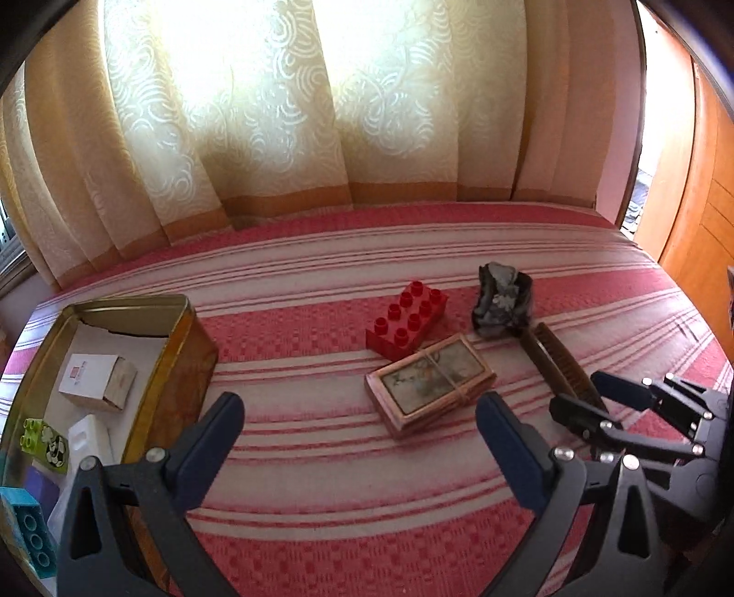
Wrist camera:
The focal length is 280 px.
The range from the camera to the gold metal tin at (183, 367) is 14.6 centimetres.
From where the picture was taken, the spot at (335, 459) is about 14.0 centimetres away.
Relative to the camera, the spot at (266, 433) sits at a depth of 15.1 centimetres.
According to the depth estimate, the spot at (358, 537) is 10.8 centimetres from the camera.
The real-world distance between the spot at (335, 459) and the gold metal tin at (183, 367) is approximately 10.6 centimetres.
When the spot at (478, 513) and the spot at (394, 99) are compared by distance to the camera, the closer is the spot at (478, 513).
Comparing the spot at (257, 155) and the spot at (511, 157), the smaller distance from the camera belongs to the spot at (257, 155).
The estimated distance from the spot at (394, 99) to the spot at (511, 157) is 19.6 centimetres.
